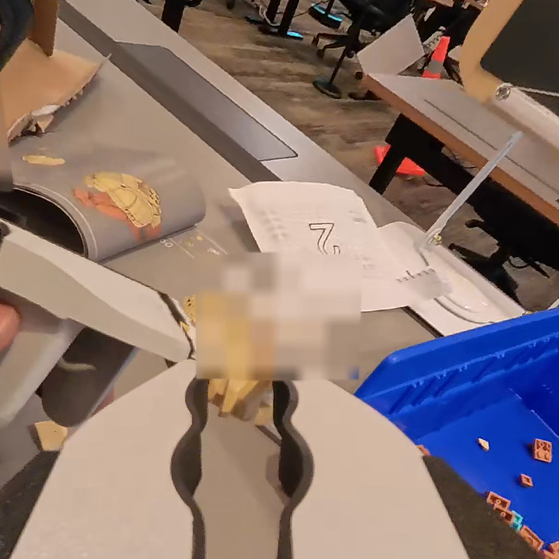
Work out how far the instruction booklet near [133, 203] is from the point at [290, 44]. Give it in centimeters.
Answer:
Approximately 504.9 centimeters
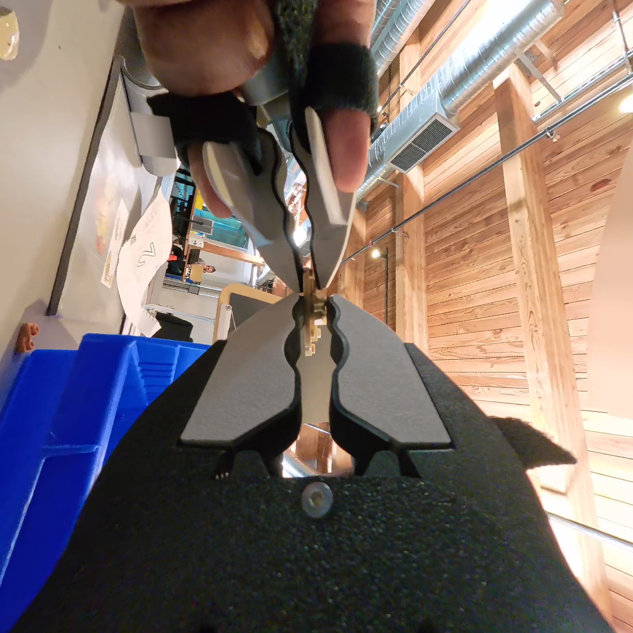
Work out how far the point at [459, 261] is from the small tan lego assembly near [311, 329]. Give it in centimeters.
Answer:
Approximately 322.6 centimeters
